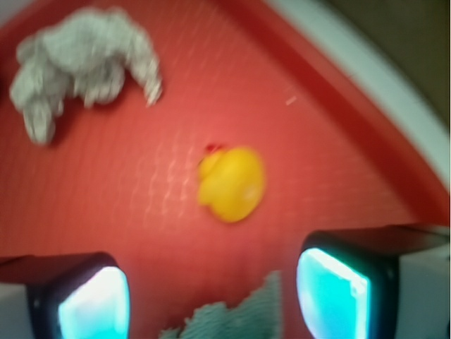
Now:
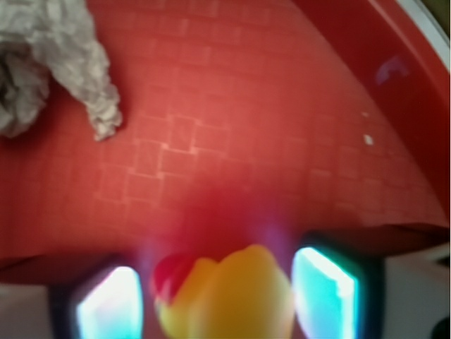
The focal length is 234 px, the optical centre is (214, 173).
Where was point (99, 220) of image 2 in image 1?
[147, 145]
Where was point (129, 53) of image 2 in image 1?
[162, 65]
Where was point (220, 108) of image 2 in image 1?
[209, 89]
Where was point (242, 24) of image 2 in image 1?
[219, 49]
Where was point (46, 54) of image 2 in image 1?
[130, 61]
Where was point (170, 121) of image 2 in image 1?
[183, 97]
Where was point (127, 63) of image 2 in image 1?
[161, 70]
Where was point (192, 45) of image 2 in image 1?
[194, 60]
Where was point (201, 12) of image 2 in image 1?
[198, 44]
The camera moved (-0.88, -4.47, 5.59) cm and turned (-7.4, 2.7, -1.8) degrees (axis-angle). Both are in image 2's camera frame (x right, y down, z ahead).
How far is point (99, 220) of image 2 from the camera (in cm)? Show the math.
Same point in image 1: (147, 145)
Lens distortion: small
Corrected for the turn = (147, 145) rotated by (7.4, -2.7, 1.8) degrees = (134, 111)
Parallax in y = 111 − 220 = -109 px
Pixels from centre = 111 − 173 = -62 px
Depth = (focal length × move down − pixels from centre × move ahead) ÷ parallax = (234 × (-4.47) − (-62) × 5.59) ÷ (-109) = (-1045.98 − (-346.58)) ÷ (-109) = -699.4 ÷ (-109) = 6.4 cm
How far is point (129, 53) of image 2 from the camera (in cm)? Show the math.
Same point in image 1: (162, 65)
Lens distortion: small
Corrected for the turn = (162, 65) rotated by (7.4, -2.7, 1.8) degrees = (150, 22)
Parallax in y = 22 − 53 = -31 px
Pixels from centre = 22 − 173 = -151 px
Depth = (focal length × move down − pixels from centre × move ahead) ÷ parallax = (234 × (-4.47) − (-151) × 5.59) ÷ (-31) = (-1045.98 − (-844.09)) ÷ (-31) = -201.89 ÷ (-31) = 6.5 cm
